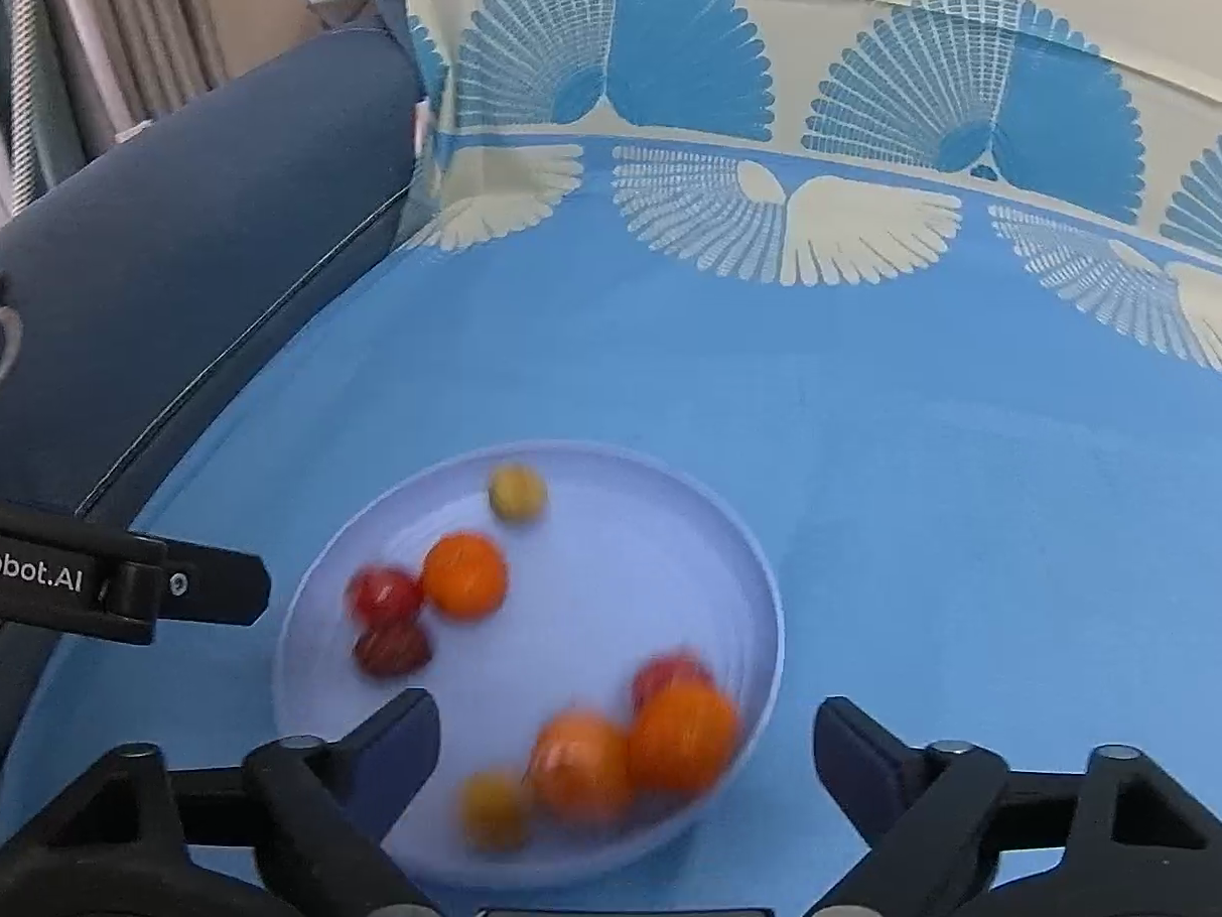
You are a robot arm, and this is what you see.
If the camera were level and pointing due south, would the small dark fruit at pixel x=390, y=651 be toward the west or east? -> east
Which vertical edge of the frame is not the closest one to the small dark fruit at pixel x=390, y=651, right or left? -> right
